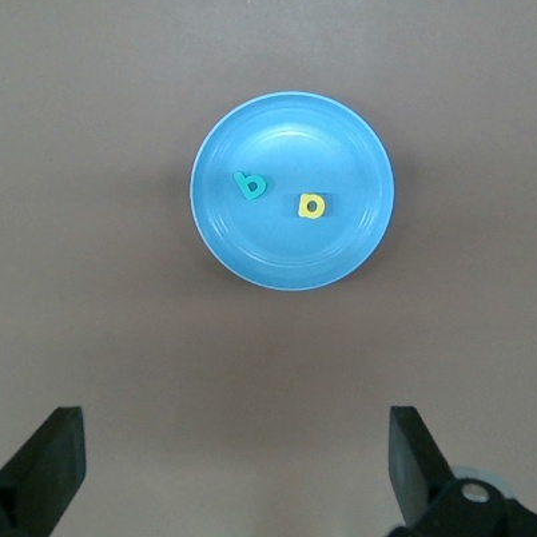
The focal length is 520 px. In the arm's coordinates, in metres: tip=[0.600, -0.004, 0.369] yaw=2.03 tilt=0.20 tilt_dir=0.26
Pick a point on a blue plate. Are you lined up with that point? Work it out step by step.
Blue plate: at (294, 258)
Spot straight below the gripper: (275, 179)
Offset right in the picture ≈ 0.018 m
Offset up in the picture ≈ -0.081 m
Picture right, in the arm's axes = (cos(yaw), sin(yaw)) = (cos(2.03), sin(2.03)) = (-0.443, 0.896)
Picture up, in the arm's axes = (-sin(yaw), cos(yaw)) = (-0.896, -0.443)
Move = offset right × picture right + offset up × picture up = 0.018 × (-0.443, 0.896) + (-0.081) × (-0.896, -0.443) = (0.065, 0.052) m
Target = tip + move = (0.600, -0.004) + (0.065, 0.052) = (0.665, 0.048) m
Distance to move = √(0.065² + 0.052²) = 0.083 m
Lined up (within 0.02 m)? 0.083 ≥ 0.02, so no
